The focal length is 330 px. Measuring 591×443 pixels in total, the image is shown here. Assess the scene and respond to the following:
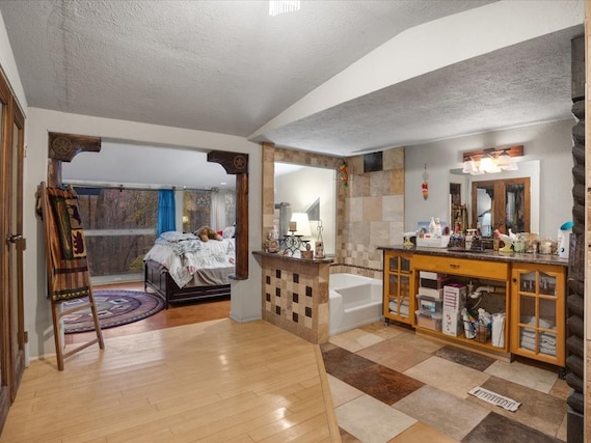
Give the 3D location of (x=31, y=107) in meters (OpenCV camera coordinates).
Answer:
(-2.18, -0.94, 2.68)

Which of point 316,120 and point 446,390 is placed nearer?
point 446,390

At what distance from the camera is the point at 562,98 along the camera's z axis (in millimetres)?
2489

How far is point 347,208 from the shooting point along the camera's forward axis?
4.99 meters

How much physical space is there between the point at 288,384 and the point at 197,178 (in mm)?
5055

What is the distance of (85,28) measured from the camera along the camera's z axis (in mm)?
1895

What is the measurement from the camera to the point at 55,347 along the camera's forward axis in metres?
2.70

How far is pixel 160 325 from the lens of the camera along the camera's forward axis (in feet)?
12.4

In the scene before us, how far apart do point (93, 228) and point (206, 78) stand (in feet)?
18.0

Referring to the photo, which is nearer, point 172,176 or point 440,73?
point 440,73

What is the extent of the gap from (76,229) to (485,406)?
3.41 metres

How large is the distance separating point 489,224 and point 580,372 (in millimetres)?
2115

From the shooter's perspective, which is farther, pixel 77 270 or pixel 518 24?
pixel 77 270

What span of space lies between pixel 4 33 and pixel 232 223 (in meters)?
6.24

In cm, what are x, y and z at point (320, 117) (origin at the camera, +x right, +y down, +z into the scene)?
(22, -93, 297)

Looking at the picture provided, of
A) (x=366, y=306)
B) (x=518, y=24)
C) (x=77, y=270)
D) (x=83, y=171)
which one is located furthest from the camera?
(x=83, y=171)

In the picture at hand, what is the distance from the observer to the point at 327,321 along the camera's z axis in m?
3.21

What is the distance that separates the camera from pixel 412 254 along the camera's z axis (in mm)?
3365

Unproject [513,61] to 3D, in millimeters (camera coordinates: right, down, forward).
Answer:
(1253, -921, 1935)

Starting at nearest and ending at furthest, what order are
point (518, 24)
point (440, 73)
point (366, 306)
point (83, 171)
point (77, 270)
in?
point (518, 24), point (440, 73), point (77, 270), point (366, 306), point (83, 171)

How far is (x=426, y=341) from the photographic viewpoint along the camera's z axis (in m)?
3.19

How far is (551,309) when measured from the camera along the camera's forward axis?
256 centimetres

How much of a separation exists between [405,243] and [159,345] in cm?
270
